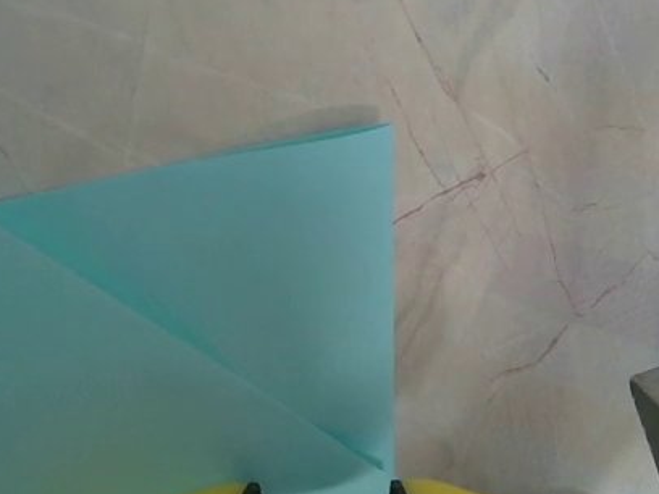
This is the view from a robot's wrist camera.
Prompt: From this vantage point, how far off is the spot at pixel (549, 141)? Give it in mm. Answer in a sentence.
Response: The spot at pixel (549, 141) lies at roughly 123 mm from the camera.

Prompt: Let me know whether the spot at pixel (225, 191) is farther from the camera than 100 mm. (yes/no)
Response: no

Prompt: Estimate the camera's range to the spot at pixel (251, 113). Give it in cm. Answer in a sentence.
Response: Measured from the camera, the spot at pixel (251, 113) is 7.7 cm away.

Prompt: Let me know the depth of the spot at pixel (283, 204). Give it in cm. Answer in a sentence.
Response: From the lens, the spot at pixel (283, 204) is about 8.3 cm away.

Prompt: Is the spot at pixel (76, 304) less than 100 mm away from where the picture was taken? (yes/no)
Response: yes

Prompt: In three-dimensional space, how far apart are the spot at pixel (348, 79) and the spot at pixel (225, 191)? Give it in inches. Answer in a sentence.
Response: The Euclidean distance from the spot at pixel (348, 79) to the spot at pixel (225, 191) measures 0.9 in.

